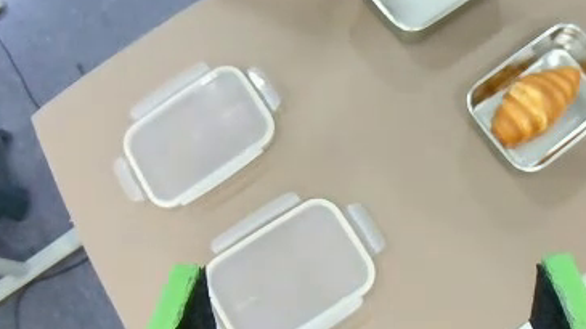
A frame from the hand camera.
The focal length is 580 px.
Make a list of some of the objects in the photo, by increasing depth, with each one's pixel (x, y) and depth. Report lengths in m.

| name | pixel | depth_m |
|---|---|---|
| croissant | [533, 103] | 0.674 |
| clear plastic lid | [217, 124] | 0.727 |

